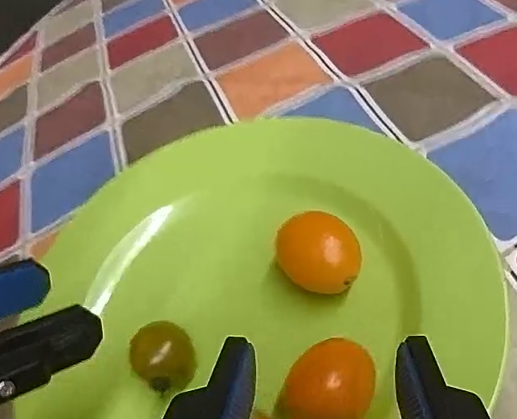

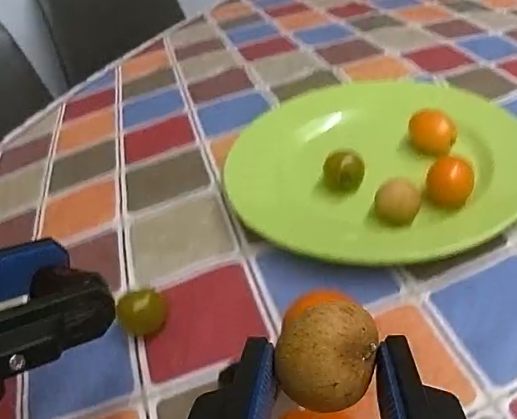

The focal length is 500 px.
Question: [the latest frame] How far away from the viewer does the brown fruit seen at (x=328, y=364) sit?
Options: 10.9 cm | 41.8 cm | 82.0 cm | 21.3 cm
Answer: 10.9 cm

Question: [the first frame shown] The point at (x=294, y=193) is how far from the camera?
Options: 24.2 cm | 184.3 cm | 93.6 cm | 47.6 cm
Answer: 24.2 cm

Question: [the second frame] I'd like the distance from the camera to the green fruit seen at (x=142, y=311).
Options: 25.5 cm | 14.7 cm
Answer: 25.5 cm

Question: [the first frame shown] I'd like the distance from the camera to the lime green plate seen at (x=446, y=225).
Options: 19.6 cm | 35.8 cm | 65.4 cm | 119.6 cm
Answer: 19.6 cm

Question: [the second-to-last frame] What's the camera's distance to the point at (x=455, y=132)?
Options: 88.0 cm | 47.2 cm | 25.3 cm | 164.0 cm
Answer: 25.3 cm

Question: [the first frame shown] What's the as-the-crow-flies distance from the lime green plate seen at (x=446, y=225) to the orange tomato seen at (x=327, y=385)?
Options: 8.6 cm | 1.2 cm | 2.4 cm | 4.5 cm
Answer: 8.6 cm

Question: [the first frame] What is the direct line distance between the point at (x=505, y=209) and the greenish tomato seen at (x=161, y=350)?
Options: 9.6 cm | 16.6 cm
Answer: 16.6 cm

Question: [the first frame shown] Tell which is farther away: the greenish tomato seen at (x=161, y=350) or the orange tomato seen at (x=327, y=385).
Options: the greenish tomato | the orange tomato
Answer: the greenish tomato

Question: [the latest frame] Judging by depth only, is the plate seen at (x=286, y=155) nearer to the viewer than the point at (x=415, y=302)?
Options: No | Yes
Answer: No

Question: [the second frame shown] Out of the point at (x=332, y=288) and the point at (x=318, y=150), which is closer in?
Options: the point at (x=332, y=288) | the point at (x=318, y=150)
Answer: the point at (x=332, y=288)

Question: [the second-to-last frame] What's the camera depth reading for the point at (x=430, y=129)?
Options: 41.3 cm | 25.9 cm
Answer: 25.9 cm

